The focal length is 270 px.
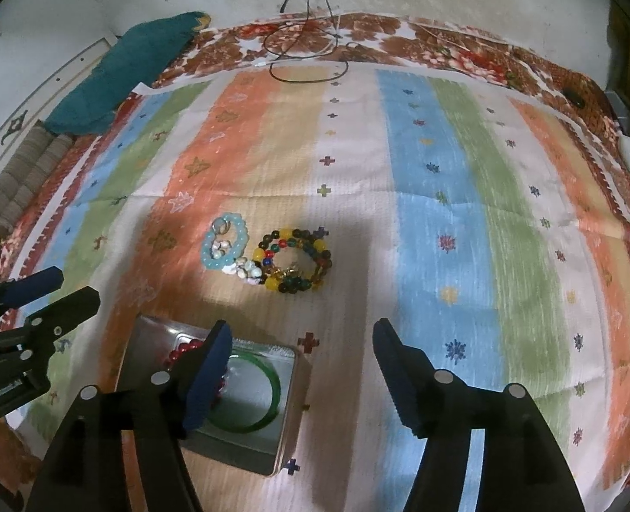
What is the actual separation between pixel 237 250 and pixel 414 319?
192mm

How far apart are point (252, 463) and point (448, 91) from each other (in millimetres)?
656

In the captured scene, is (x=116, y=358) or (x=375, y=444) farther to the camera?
(x=116, y=358)

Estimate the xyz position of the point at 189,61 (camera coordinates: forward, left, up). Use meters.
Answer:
(0.595, 0.378, 0.604)

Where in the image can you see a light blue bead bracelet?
(225,246)

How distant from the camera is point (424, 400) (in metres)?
0.068

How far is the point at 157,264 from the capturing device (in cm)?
27.2

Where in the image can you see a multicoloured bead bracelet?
(294,261)

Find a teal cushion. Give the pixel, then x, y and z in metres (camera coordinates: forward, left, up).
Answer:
(130, 67), at (0.501, 0.546, 0.573)

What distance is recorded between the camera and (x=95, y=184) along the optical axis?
1.239ft

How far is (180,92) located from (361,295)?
2.089ft

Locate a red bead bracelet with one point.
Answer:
(181, 351)

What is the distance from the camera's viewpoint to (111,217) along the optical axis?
1.052 feet

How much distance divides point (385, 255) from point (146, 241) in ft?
0.933

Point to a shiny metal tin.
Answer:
[289, 410]

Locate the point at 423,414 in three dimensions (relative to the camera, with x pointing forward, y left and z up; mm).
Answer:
(63, -32, -46)

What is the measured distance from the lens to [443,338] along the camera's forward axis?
21.6 cm

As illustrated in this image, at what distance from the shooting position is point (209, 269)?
10.59 inches

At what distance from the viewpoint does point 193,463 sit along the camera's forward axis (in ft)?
0.550

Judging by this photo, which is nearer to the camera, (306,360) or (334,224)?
(306,360)

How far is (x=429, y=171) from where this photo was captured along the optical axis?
314 millimetres

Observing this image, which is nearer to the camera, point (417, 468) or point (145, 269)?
point (417, 468)
